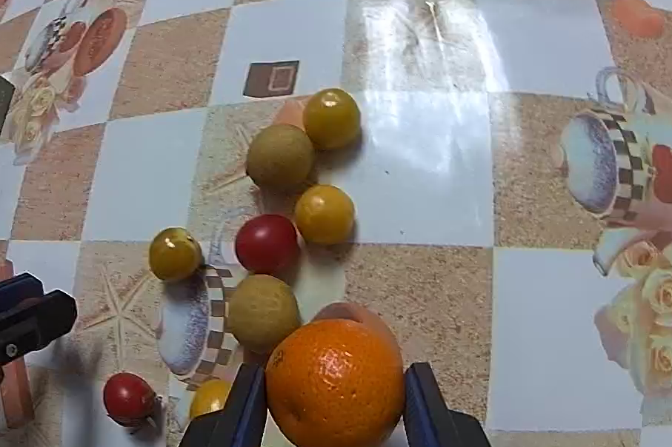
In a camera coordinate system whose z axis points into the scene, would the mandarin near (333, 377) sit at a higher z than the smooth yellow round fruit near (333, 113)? no
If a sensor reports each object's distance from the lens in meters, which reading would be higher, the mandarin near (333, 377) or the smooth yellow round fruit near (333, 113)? the smooth yellow round fruit
